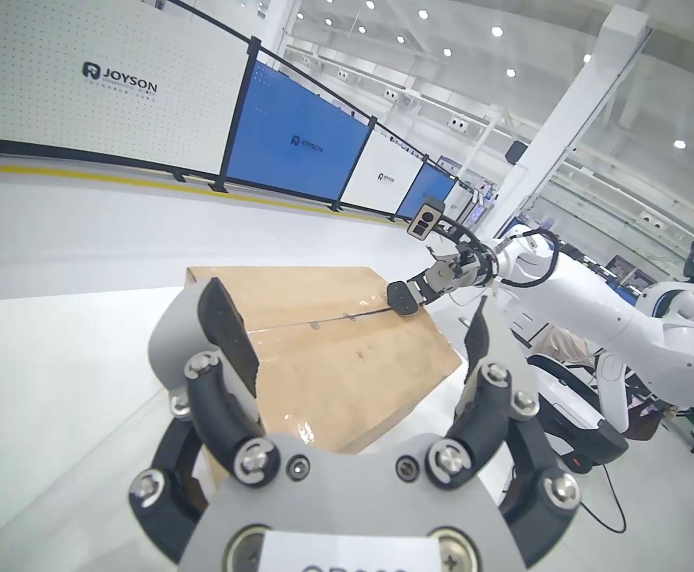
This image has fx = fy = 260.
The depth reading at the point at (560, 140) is 5.16 meters.
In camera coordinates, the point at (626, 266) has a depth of 5.86 meters.
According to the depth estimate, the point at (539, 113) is 6.22 meters from the camera.
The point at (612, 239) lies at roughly 6.06 meters from the camera.
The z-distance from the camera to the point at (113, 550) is 0.20 meters.
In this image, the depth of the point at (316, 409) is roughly 0.22 meters.
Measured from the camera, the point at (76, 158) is 1.51 meters away.
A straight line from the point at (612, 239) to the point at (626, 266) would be 0.75 meters long.
